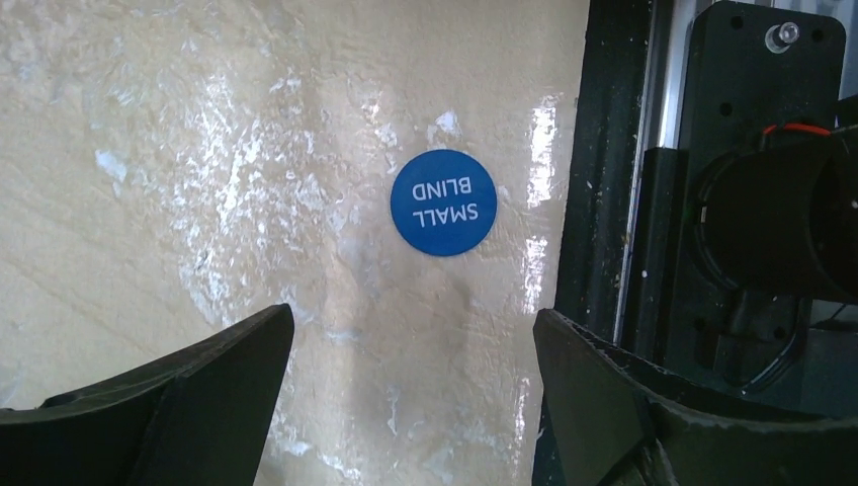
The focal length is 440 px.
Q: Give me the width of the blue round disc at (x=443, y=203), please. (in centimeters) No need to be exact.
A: About 5 centimeters, judging by the image.
